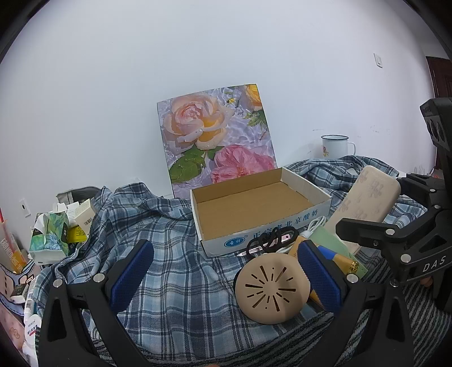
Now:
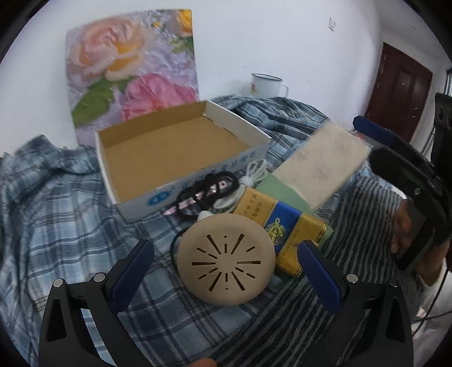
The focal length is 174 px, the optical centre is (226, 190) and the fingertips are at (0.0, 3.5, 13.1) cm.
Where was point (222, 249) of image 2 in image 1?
[269, 277]
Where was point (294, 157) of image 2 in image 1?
[339, 208]
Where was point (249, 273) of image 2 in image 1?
[285, 298]
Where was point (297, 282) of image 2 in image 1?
[325, 313]
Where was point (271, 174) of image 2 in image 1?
[322, 226]
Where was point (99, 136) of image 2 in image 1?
[192, 193]
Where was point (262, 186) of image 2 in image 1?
[313, 235]
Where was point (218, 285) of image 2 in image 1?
[260, 304]
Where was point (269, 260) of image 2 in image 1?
[303, 290]
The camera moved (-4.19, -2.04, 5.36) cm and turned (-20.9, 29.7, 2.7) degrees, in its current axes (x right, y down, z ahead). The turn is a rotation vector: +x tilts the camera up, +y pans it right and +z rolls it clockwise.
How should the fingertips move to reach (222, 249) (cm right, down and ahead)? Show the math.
In image 1: (269, 277)
Lens distortion: too large to triangulate
Estimated depth ≈ 13.1 cm
Right of the camera ≈ -0.3 cm
Down from the camera ≈ 4.6 cm
From the fingertips = (right, down, depth) - fingertips = (-0.3, 4.6, 13.1) - (0.0, 3.5, 13.1) = (-0.3, 1.1, 0.0) cm
If I closed now, would that point be between the fingertips? maybe
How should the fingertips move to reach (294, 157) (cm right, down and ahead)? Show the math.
In image 1: (339, 208)
Lens distortion: too large to triangulate
Estimated depth ≈ 18.6 cm
Right of the camera ≈ 7.8 cm
Down from the camera ≈ -3.8 cm
From the fingertips = (right, down, depth) - fingertips = (7.8, -3.8, 18.6) - (0.0, 3.5, 13.1) = (7.8, -7.3, 5.5) cm
If I closed now, would that point be between the fingertips? no
